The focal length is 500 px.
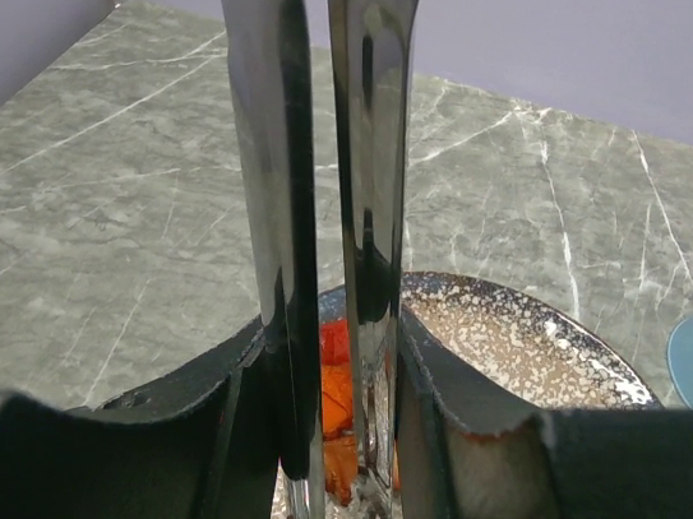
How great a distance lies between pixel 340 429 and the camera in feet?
0.820

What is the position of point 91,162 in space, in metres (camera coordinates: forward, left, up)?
(0.378, 0.192, 0.073)

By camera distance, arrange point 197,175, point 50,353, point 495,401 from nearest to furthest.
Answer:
1. point 495,401
2. point 50,353
3. point 197,175

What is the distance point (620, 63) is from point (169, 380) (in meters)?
0.501

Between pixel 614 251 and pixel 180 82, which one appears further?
pixel 180 82

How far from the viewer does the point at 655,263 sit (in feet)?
1.257

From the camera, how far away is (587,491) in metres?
0.030

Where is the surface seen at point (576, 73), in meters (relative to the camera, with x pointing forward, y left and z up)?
(0.464, -0.219, 0.178)

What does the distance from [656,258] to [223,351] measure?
0.393 m

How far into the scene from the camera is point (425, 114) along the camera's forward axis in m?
0.459

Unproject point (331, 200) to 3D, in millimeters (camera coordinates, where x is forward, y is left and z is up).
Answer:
(383, 11, 45)

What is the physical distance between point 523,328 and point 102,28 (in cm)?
46.8

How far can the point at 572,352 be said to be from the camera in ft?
1.018

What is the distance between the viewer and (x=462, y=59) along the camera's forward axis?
0.482m

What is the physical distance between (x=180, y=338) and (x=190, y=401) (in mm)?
242

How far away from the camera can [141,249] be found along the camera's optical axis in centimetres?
33.8

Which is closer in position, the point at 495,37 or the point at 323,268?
the point at 323,268

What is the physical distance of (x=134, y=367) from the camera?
11.43 inches

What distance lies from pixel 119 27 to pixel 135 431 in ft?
1.767

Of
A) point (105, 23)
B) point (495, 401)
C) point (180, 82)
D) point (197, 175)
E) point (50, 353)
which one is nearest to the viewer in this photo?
point (495, 401)

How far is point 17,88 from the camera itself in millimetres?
449

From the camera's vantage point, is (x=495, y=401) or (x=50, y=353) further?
(x=50, y=353)

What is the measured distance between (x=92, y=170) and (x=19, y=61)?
168mm
